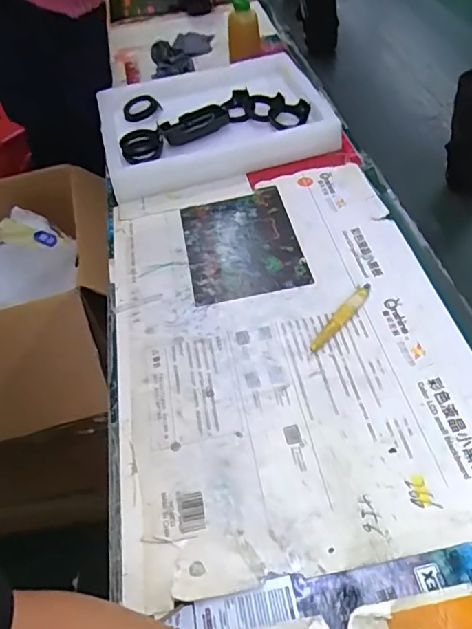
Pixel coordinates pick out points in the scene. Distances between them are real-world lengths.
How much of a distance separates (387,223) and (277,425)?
0.328 m

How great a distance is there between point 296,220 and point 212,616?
49.6 centimetres

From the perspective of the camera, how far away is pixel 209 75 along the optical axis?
0.979 metres

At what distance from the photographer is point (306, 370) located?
545 millimetres

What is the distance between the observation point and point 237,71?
0.993 m

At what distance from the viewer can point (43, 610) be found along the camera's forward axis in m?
0.350

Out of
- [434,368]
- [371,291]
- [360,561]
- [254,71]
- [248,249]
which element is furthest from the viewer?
[254,71]

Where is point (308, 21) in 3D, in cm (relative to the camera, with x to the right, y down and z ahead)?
(14.1, -56.8, 103.0)

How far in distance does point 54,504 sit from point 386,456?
909 mm

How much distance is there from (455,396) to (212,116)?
0.588 metres

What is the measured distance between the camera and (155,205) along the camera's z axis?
788 millimetres

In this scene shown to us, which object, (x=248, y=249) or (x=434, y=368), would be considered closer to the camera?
(x=434, y=368)

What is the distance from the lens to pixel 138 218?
0.769 meters

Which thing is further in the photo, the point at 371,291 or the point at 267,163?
the point at 267,163

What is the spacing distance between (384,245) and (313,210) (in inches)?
4.61

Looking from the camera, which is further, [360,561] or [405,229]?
[405,229]

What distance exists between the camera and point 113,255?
2.326 ft

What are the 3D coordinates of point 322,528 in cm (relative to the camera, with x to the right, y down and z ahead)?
(7.2, 18.0, 43.2)

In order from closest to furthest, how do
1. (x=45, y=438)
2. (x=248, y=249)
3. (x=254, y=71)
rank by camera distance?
(x=248, y=249)
(x=45, y=438)
(x=254, y=71)

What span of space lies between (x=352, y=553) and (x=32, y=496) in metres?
0.840

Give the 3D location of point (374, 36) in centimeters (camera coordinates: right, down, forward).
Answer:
(27.8, -55.7, 105.9)

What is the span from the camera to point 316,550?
42.1 centimetres

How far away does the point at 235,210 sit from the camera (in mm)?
752
